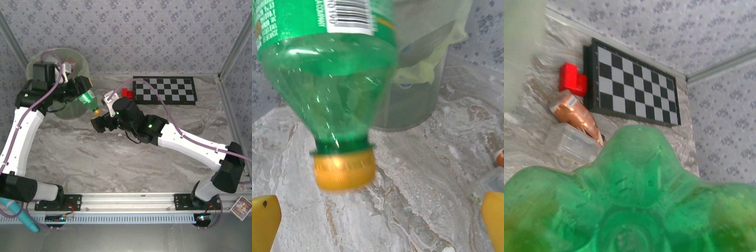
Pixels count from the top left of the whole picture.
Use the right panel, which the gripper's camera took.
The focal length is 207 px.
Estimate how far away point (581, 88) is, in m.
0.47
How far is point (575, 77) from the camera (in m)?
0.46
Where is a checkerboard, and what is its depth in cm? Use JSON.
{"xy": [633, 83], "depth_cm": 57.5}
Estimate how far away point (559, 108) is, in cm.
39.3
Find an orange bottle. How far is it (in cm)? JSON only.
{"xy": [576, 113], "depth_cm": 40.5}
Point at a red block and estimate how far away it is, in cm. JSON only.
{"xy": [572, 79], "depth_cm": 45.5}
